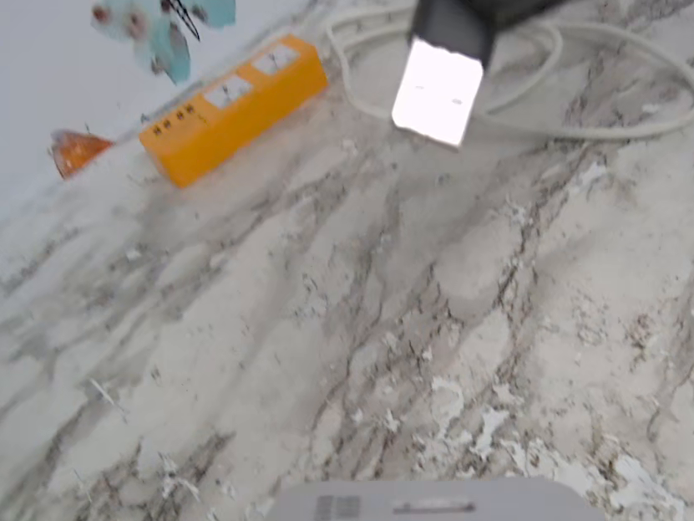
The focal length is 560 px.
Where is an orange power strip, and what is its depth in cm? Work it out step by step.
Position in the image: (252, 99)
Opposite edges: (158, 163), (317, 52)
Apparent span = √((317 - 158)² + (163 - 52)²) = 194 px
Actual span ≈ 15.8 cm
Depth = focal length × actual span / apparent span = 560 × 15.8 / 194 = 45.6 cm
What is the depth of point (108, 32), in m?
0.508
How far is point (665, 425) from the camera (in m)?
0.273
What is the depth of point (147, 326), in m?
0.371
